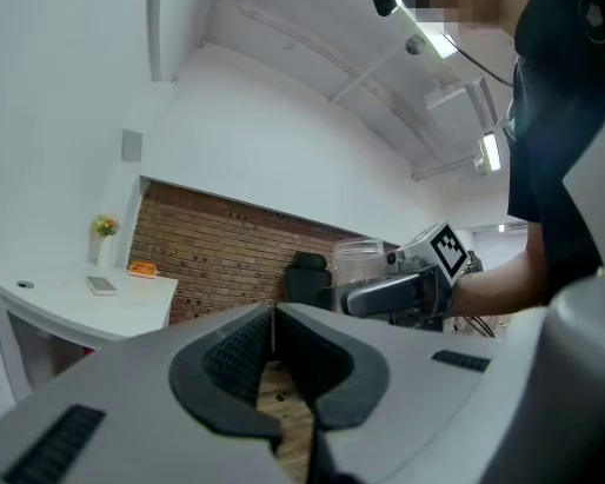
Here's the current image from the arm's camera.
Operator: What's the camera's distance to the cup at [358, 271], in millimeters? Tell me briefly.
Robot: Along the camera's viewing axis, the cup at [358, 271] is 197 mm out.
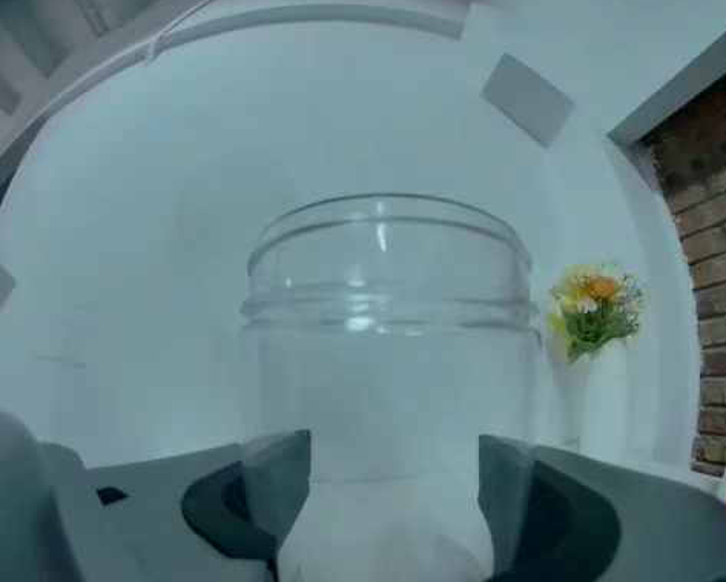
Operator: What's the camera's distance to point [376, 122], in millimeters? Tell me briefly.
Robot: Along the camera's viewing axis, point [376, 122] is 436 mm out.
